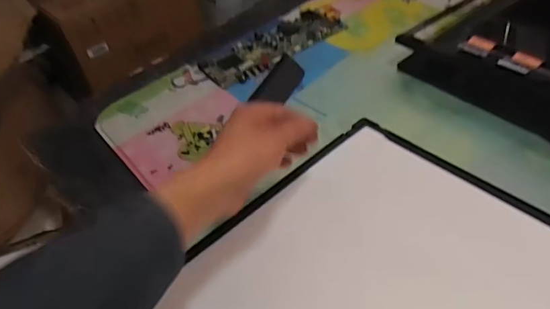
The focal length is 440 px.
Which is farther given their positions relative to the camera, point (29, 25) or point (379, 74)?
point (29, 25)

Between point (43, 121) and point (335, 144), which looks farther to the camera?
point (43, 121)

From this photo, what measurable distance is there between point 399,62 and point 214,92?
0.320 meters

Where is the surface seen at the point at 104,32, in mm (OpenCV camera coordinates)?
(-403, -289, 1041)

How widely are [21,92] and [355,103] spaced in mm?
685

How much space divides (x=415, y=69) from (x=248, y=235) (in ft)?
1.310

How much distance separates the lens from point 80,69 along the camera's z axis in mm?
1052

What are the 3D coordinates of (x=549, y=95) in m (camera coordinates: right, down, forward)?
(0.355, -0.077, 0.562)

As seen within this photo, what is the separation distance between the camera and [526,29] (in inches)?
67.10

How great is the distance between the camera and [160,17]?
44.37 inches

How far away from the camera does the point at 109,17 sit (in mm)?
1039

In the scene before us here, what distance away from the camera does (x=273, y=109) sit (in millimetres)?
430

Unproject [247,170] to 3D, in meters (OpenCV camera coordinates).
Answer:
(-0.024, 0.014, 0.378)

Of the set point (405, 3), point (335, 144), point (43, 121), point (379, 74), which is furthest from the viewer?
point (43, 121)

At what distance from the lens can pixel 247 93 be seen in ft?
2.458

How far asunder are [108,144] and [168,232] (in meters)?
0.420

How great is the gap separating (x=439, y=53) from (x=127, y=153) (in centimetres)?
50.6

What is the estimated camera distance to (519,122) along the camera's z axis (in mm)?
606

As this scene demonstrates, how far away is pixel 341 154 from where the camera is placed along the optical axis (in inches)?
21.94

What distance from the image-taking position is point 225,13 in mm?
1373

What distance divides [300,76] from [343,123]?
14.1 centimetres

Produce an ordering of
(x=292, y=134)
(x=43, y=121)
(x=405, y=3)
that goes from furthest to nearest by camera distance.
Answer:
1. (x=43, y=121)
2. (x=405, y=3)
3. (x=292, y=134)

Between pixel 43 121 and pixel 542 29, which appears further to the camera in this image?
pixel 542 29
